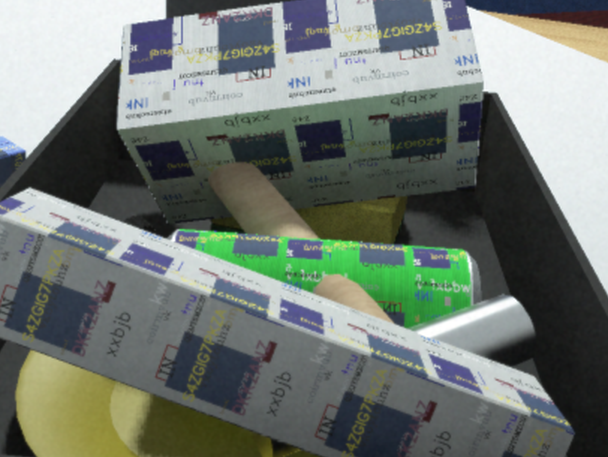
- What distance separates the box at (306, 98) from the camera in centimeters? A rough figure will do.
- 40 centimetres
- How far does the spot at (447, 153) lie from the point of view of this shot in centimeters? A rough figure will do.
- 44 centimetres
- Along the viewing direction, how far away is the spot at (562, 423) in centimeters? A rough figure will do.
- 28 centimetres
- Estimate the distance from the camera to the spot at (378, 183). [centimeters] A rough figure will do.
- 47 centimetres
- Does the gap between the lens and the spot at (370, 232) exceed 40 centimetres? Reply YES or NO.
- YES
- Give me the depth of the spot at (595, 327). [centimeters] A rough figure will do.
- 35 centimetres
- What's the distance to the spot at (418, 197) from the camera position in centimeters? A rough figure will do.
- 59 centimetres
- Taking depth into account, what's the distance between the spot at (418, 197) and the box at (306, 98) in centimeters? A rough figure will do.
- 21 centimetres
